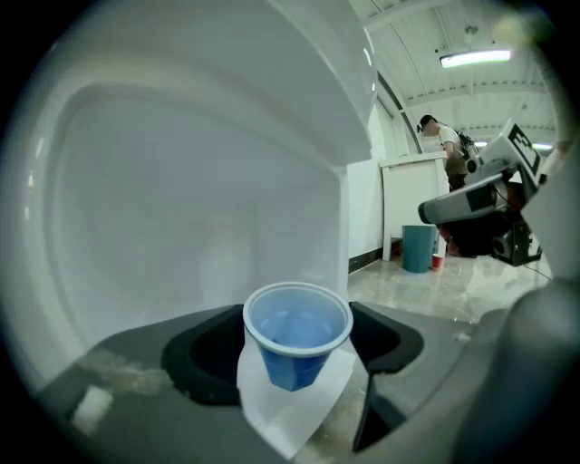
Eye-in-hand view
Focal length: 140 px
[INFO] the spot at (409, 233) camera depth: 64.4 centimeters
[INFO] the spot at (370, 320) camera depth: 7.2 centimeters
[INFO] the spot at (393, 202) camera depth: 85.1 centimeters
[INFO] the spot at (383, 280) camera depth: 61.9 centimeters
